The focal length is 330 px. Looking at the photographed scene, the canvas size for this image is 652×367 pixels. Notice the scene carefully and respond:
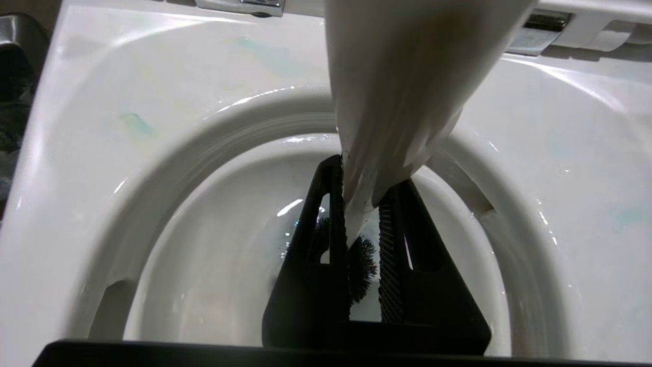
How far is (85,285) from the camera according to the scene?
7.39 inches

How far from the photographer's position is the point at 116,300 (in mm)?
214

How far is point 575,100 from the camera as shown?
0.20 meters

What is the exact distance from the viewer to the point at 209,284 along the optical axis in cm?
28.8

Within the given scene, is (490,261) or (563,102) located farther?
(490,261)

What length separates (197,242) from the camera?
0.887 feet

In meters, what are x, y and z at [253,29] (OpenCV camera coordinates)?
(-0.044, -0.097, 0.201)

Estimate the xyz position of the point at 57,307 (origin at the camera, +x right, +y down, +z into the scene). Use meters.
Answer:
(-0.147, 0.066, 0.179)

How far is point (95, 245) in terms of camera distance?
188 millimetres

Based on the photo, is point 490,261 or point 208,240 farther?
point 208,240

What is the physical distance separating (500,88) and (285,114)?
13.6cm

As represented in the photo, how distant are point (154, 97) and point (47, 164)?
0.07 m

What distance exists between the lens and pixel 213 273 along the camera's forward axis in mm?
290

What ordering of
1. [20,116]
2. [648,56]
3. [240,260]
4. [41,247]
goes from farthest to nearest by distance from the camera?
[20,116], [240,260], [648,56], [41,247]

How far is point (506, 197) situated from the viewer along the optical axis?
204 millimetres

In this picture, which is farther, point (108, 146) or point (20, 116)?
point (20, 116)

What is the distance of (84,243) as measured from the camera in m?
0.18

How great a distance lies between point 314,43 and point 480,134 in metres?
0.12

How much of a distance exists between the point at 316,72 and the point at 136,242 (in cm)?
16.1

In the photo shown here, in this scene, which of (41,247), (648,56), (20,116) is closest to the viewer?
(41,247)

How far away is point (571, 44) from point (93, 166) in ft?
0.96

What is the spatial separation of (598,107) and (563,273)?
10.6 centimetres

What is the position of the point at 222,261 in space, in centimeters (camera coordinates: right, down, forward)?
(-9.3, 6.7, 29.5)
